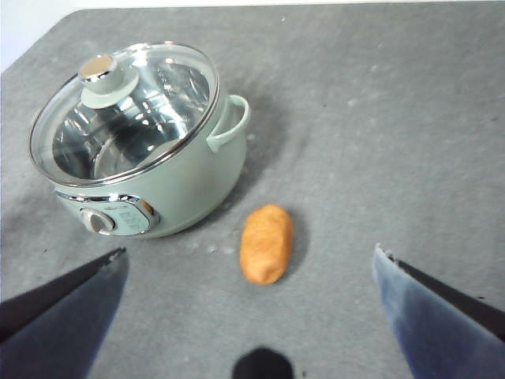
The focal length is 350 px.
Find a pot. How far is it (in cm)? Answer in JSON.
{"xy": [170, 185], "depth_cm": 38.3}
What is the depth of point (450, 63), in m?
0.531
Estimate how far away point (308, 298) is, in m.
0.383
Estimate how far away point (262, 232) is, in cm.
37.9
